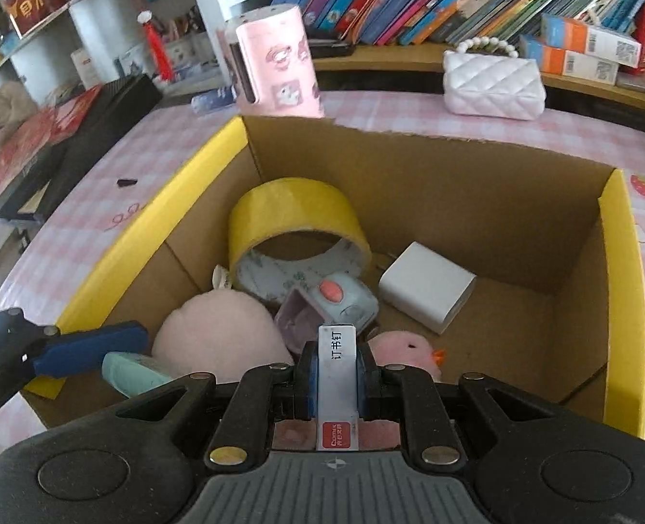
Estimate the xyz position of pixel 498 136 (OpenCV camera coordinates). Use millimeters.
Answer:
(197, -142, 355)

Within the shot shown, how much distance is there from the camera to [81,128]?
0.539 m

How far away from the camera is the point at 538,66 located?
0.370 m

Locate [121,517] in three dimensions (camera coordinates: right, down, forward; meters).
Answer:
(-0.030, 0.037, 0.037)

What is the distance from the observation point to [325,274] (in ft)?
0.878

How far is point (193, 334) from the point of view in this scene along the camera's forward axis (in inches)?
7.07

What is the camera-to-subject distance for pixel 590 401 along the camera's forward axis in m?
0.111

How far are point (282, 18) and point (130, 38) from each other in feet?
2.332

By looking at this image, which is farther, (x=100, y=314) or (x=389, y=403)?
(x=100, y=314)

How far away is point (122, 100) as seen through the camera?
21.82 inches

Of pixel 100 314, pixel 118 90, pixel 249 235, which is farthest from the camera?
pixel 118 90

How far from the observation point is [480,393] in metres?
0.075

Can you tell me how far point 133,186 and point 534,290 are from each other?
47.4 centimetres

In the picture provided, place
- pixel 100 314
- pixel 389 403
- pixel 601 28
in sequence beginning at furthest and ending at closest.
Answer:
pixel 601 28 > pixel 100 314 > pixel 389 403

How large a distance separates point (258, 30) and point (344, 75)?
0.268 meters

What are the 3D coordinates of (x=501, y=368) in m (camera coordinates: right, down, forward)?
(0.115, 0.068, 0.204)

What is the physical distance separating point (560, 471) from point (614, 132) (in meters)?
0.496

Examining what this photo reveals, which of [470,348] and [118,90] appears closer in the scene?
[470,348]

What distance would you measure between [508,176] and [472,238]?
56mm

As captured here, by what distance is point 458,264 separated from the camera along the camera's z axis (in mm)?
245

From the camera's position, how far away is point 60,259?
373mm

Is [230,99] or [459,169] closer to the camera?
[459,169]

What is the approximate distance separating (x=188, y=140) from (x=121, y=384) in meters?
0.430
